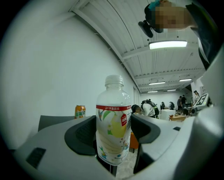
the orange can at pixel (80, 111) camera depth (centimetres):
26.9
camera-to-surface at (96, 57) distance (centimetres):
99.7
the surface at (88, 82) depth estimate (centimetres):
82.2
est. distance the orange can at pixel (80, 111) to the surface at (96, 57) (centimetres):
108.9
